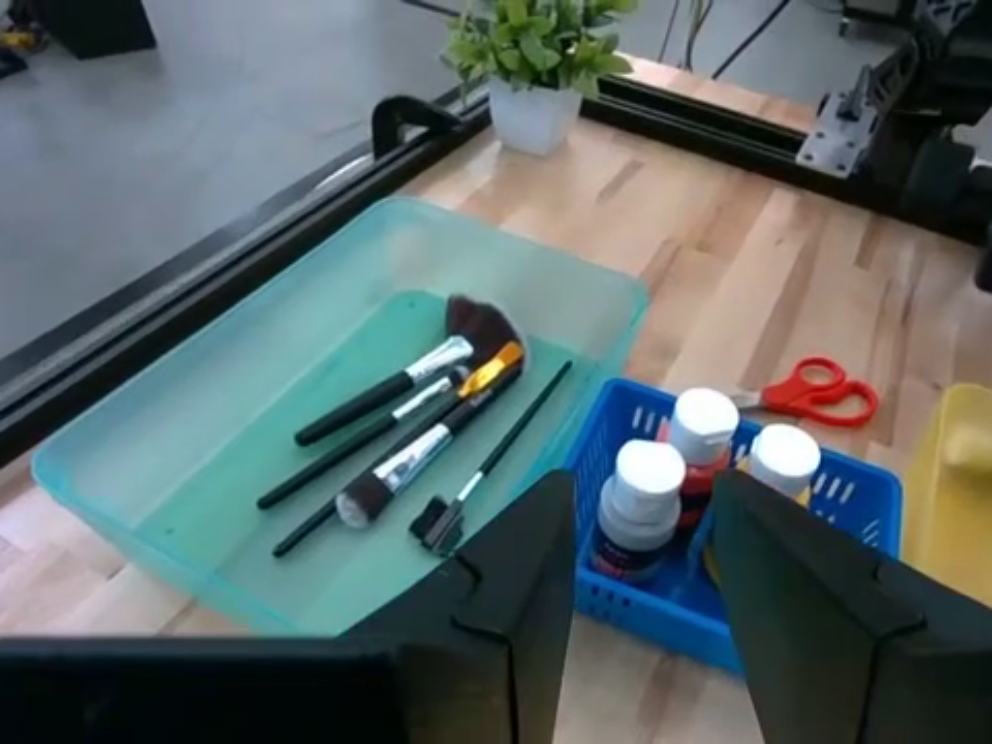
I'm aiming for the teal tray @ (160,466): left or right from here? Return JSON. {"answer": "left"}
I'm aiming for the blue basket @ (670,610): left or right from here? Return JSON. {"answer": "right"}
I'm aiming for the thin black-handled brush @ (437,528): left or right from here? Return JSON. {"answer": "left"}
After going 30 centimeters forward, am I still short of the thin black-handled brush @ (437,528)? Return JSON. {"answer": false}
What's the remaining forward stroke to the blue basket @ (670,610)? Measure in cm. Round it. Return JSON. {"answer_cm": 12}
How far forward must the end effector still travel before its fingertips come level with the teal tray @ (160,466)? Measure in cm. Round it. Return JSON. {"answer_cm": 20}
